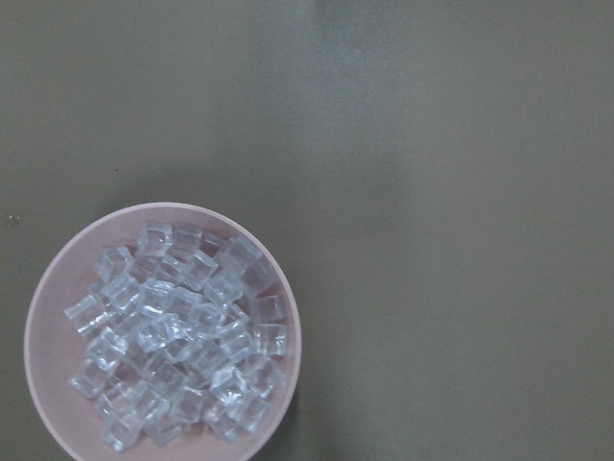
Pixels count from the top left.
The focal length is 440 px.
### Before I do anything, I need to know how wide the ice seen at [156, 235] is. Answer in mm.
27

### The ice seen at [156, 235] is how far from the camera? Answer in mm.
356

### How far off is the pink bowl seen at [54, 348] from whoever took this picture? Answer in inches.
13.3

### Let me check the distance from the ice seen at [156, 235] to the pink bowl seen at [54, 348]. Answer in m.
0.114

